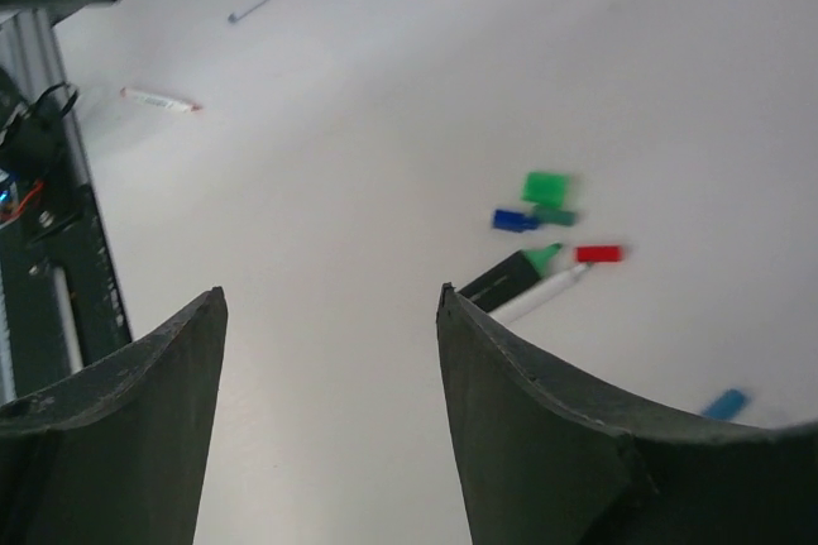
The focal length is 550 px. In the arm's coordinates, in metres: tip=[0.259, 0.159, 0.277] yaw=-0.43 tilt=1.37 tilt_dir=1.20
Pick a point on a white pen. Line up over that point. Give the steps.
White pen: pixel (563, 280)
Spot straight below the gripper: (442, 431)
Offset right in the image ≈ 0.096 m
Offset up in the image ≈ 0.099 m
Image right, in the arm's axes = (cos(yaw), sin(yaw)) = (cos(-0.43), sin(-0.43)) = (0.909, -0.417)
Image up, in the arm's axes = (-sin(yaw), cos(yaw)) = (0.417, 0.909)
Move = offset right × image right + offset up × image up = 0.096 × (0.909, -0.417) + 0.099 × (0.417, 0.909) = (0.129, 0.050) m
Target = tip + move = (0.259, 0.159) + (0.129, 0.050) = (0.388, 0.209) m
Length of the move = √(0.129² + 0.050²) = 0.138 m
Lined up already (within 0.02 m)? 0.138 ≥ 0.02, so no
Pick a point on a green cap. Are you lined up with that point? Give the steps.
Green cap: pixel (540, 254)
Spot straight below the gripper: (442, 431)
Offset right in the image ≈ 0.083 m
Offset up in the image ≈ 0.119 m
Image right, in the arm's axes = (cos(yaw), sin(yaw)) = (cos(-0.43), sin(-0.43)) = (0.909, -0.417)
Image up, in the arm's axes = (-sin(yaw), cos(yaw)) = (0.417, 0.909)
Move = offset right × image right + offset up × image up = 0.083 × (0.909, -0.417) + 0.119 × (0.417, 0.909) = (0.125, 0.074) m
Target = tip + move = (0.259, 0.159) + (0.125, 0.074) = (0.384, 0.233) m
Length of the move = √(0.125² + 0.074²) = 0.145 m
Lined up (within 0.02 m)? 0.145 ≥ 0.02, so no
